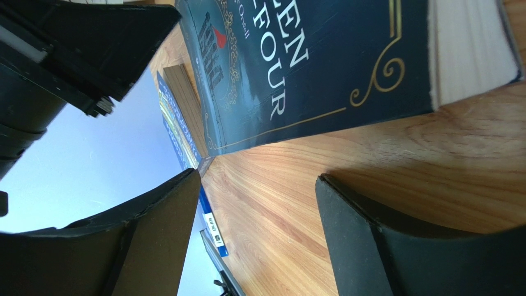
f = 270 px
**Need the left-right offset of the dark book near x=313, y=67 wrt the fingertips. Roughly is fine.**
Right: 19 mm.

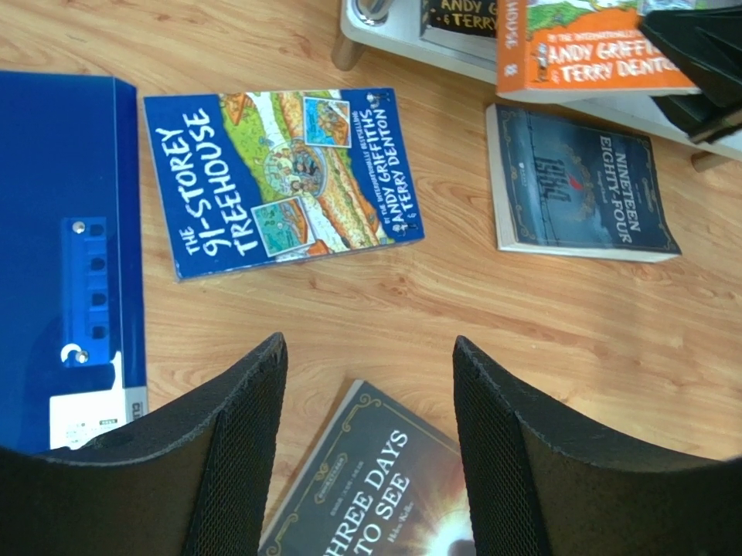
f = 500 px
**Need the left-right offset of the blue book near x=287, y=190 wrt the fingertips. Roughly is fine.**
Left: 65 mm.

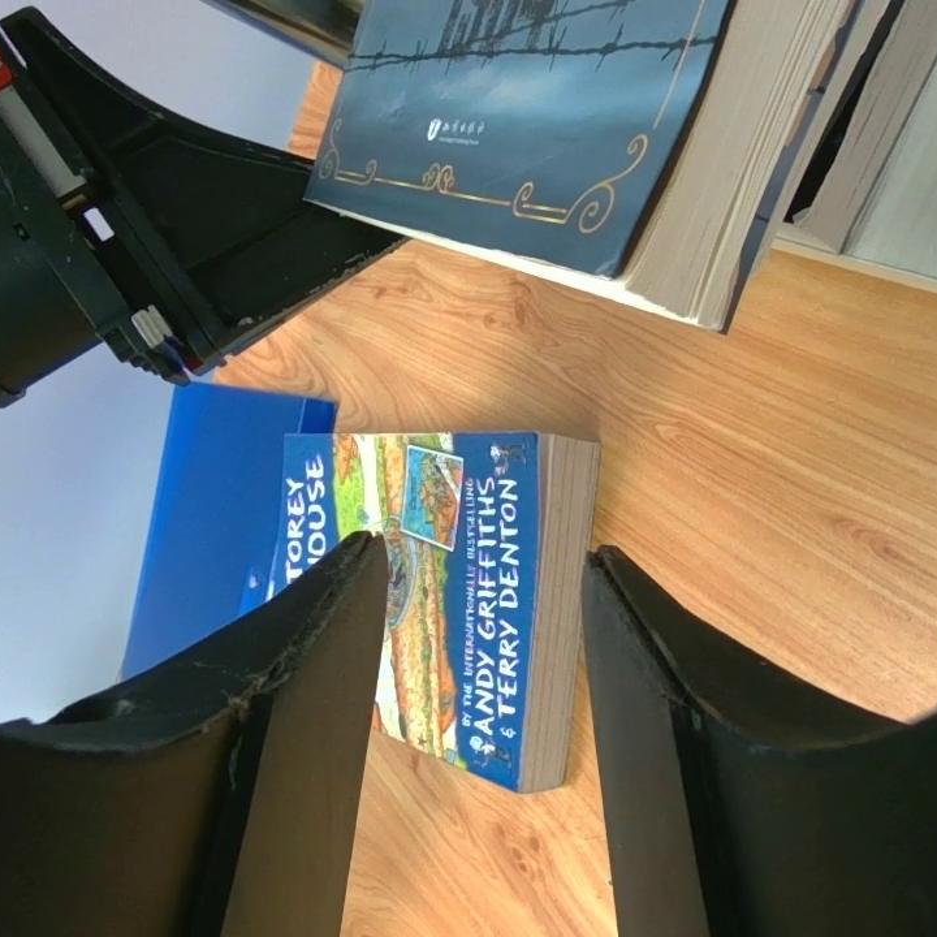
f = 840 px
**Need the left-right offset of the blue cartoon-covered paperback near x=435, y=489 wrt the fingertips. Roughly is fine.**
Left: 18 mm.

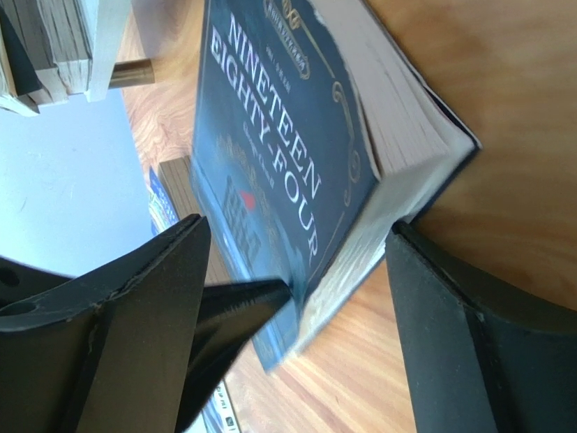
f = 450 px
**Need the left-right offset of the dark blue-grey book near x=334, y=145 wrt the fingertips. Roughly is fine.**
Right: 12 mm.

